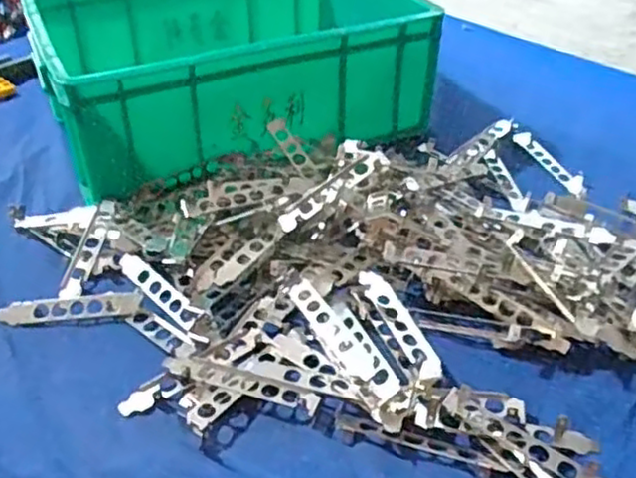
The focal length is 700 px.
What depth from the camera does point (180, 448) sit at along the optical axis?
473 mm

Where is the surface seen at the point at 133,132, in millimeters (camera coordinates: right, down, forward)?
(-176, -101, 662)

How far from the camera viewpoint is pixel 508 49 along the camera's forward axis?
40.70 inches

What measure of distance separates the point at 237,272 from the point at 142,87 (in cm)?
20.0

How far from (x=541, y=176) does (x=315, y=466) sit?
41.8 cm

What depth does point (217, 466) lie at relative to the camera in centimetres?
46.2

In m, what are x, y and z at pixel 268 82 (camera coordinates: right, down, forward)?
(-0.050, -0.157, 0.702)

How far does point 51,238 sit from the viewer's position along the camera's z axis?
2.163ft

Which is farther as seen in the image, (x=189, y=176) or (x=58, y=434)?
(x=189, y=176)

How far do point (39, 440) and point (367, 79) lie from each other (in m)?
0.48

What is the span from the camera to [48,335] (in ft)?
1.86

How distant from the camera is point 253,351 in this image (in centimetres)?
53.5

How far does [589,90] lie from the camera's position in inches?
36.77

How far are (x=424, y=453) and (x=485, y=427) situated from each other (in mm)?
46

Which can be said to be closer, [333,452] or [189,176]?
[333,452]

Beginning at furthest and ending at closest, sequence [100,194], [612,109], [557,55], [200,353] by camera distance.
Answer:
[557,55] > [612,109] > [100,194] > [200,353]

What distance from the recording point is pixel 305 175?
26.47 inches

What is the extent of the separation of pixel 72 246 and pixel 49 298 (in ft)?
0.24

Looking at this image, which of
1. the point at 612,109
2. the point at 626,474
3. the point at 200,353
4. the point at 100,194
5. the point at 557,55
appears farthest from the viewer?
the point at 557,55

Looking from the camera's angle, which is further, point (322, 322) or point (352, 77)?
point (352, 77)

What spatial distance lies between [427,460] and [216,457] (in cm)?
13.9

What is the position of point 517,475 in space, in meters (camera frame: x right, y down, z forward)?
(0.125, 0.148, 0.447)

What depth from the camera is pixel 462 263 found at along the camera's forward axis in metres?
0.56
